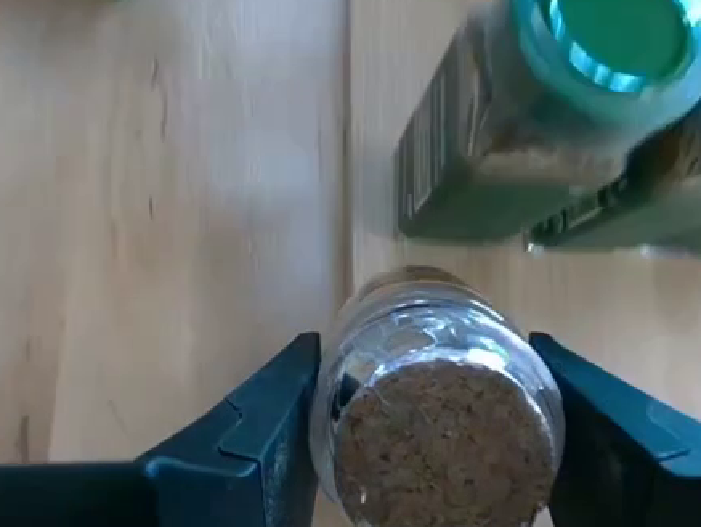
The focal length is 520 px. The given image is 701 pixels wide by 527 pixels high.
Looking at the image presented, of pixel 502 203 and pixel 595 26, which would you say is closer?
pixel 595 26

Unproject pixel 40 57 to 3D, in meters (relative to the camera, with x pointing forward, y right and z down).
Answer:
(0.232, -0.135, -0.090)

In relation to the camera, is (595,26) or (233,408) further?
(595,26)

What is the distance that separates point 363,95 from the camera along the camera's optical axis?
7.95 inches

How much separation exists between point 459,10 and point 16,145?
19.4 cm

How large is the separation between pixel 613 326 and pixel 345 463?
0.540ft

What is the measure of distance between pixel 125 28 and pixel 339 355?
0.224 meters

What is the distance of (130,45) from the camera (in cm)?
23.9

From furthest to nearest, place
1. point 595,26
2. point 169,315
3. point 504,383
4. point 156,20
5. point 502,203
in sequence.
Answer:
point 156,20, point 169,315, point 502,203, point 595,26, point 504,383

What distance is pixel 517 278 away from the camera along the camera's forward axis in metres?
0.195

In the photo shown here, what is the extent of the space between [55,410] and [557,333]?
197 millimetres

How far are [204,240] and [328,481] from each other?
16.7 cm

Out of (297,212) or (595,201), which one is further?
(297,212)

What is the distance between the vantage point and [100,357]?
0.697 feet

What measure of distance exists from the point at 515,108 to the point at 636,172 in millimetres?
48

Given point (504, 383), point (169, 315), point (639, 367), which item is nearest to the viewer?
point (504, 383)

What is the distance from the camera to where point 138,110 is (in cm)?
23.4

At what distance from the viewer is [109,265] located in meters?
0.219

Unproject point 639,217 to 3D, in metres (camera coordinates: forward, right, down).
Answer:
(0.147, 0.084, -0.013)

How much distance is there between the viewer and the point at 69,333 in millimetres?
212

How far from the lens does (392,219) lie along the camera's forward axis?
194 mm

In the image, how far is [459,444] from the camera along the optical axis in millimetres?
67

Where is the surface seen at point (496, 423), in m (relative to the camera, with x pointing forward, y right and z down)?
(0.067, 0.019, 0.021)
